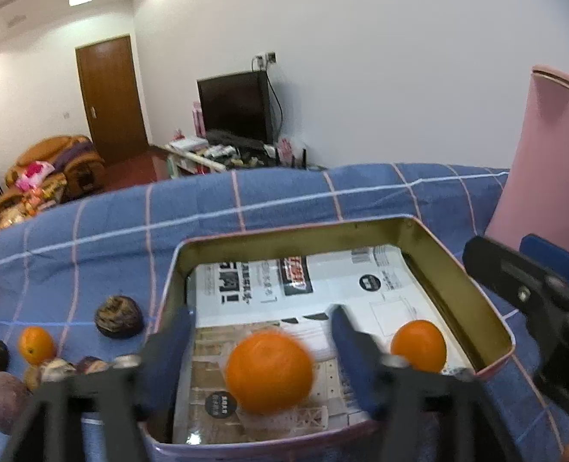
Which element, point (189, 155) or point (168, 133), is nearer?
point (189, 155)

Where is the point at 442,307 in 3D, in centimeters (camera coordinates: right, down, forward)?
(13.0, 5.9, 18.0)

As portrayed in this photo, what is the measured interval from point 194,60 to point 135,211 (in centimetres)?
241.7

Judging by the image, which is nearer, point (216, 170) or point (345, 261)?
point (345, 261)

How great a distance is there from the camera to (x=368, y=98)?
41.34 inches

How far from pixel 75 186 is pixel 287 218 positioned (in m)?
3.213

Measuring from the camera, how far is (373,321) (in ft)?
0.593

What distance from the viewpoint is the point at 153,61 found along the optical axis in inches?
103.41

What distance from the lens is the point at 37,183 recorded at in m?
1.994

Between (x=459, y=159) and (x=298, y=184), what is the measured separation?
94.3 cm

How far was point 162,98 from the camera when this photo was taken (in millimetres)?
2815

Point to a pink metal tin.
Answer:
(495, 327)

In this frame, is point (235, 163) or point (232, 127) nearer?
point (235, 163)

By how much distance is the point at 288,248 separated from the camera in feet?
0.721

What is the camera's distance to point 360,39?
92.2 cm

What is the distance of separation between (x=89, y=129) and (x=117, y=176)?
1074 millimetres

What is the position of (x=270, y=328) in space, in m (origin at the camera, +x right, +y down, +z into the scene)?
(-0.009, 0.070, 0.180)

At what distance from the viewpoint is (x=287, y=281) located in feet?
0.704
